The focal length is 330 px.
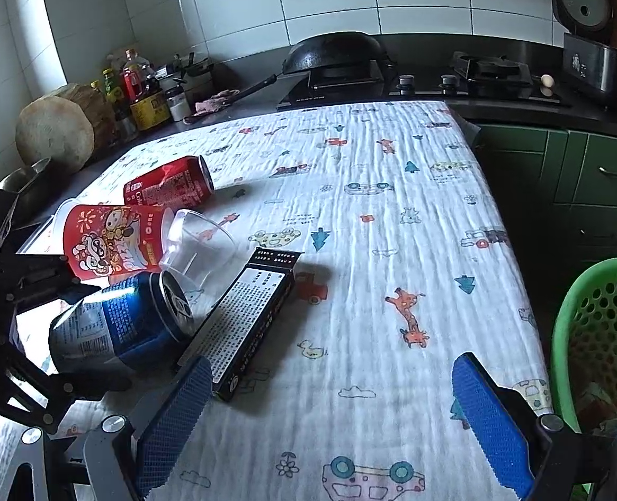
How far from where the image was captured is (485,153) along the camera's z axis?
63.7cm

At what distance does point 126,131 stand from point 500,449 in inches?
45.04

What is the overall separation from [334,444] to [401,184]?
275 millimetres

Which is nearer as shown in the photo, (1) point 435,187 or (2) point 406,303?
(2) point 406,303

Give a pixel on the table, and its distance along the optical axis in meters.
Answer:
(383, 236), 0.283 meters

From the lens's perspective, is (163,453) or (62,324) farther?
(62,324)

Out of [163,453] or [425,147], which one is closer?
[163,453]

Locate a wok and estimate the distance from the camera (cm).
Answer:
(337, 53), 76.3 cm

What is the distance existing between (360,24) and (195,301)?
3.590 feet

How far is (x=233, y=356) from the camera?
19.4cm

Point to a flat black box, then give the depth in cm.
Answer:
[251,316], 21.7 cm

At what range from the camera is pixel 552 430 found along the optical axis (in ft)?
0.19

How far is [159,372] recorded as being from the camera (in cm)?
21.4

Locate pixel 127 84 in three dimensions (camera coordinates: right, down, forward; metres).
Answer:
(-0.561, -0.515, 0.798)

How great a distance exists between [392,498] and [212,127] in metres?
0.74

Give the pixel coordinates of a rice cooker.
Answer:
[590, 29]

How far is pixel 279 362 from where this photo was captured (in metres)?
0.21

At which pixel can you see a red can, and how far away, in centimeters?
(171, 187), 35.2 centimeters

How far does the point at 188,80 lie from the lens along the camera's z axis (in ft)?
3.01

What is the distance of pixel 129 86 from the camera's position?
2.637ft

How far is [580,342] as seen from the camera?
264 mm

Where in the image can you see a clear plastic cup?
(194, 241)

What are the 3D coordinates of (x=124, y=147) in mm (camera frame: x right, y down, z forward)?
(-563, -318, 848)
